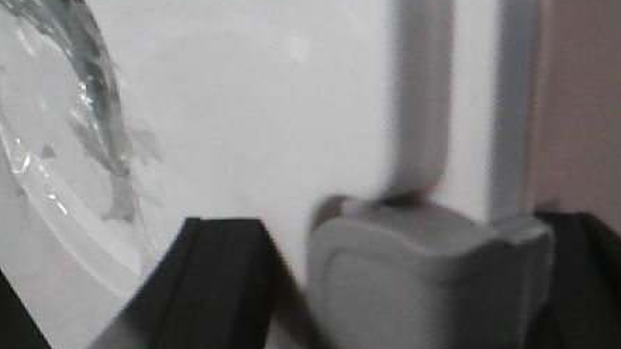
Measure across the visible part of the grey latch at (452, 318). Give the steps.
Real span: about 3.3 cm
Opposite edges: (313, 318), (530, 318)
Span in the image = 530 - 313 = 217 px
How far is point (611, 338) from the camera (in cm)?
8.5
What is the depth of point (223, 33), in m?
0.118
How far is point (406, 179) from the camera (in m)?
0.100
